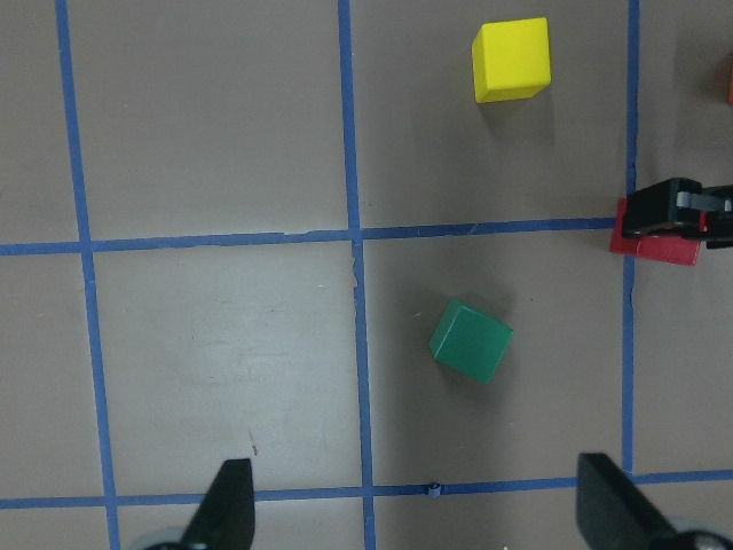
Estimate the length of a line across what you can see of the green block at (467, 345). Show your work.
Actual size ≈ 5.4 cm
Endpoints: (456, 369), (484, 312)
Apparent size = sqrt((484 - 456)^2 + (369 - 312)^2) = 64 px
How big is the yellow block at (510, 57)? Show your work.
Actual size ≈ 5.8 cm
Endpoints: (507, 22), (515, 98)
Apparent size = sqrt((515 - 507)^2 + (98 - 22)^2) = 76 px
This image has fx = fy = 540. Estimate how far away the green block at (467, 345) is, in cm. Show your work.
Distance from the camera = focal length * actual size / apparent size = 540 * 5.4 / 64 = 45.6 cm
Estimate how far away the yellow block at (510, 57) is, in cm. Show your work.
Distance from the camera = focal length * actual size / apparent size = 540 * 5.8 / 76 = 41.2 cm
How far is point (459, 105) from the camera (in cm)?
46.0
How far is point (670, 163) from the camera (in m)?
0.46
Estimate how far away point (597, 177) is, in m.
0.46
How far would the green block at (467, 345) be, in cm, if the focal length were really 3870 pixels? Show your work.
Distance from the camera = focal length * actual size / apparent size = 3870 * 5.4 / 64 = 326.5 cm
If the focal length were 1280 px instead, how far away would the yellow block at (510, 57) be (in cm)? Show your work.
Distance from the camera = focal length * actual size / apparent size = 1280 * 5.8 / 76 = 97.7 cm
